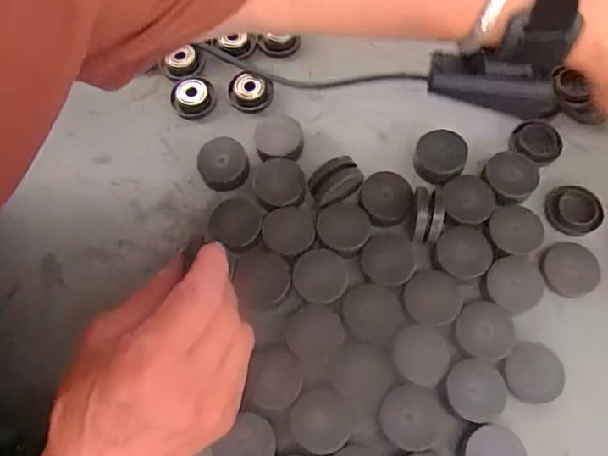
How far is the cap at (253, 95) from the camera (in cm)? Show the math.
Opposite edges: (227, 92), (273, 92)
Actual size ≈ 3.3 cm
Apparent size = 273 - 227 = 46 px
Focal length ≈ 510 px
Distance = focal length * actual size / apparent size = 510 * 3.3 / 46 = 36.6 cm
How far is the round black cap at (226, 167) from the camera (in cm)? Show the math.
Opposite edges: (223, 136), (223, 191)
Actual size ≈ 3.7 cm
Apparent size = 191 - 136 = 55 px
Distance = focal length * actual size / apparent size = 510 * 3.7 / 55 = 34.3 cm
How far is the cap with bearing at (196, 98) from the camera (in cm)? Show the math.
Opposite edges: (170, 98), (216, 98)
Actual size ≈ 3.3 cm
Apparent size = 216 - 170 = 46 px
Distance = focal length * actual size / apparent size = 510 * 3.3 / 46 = 36.6 cm
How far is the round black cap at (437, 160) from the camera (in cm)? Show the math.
Opposite edges: (440, 128), (440, 185)
Actual size ≈ 3.7 cm
Apparent size = 185 - 128 = 57 px
Distance = focal length * actual size / apparent size = 510 * 3.7 / 57 = 33.1 cm
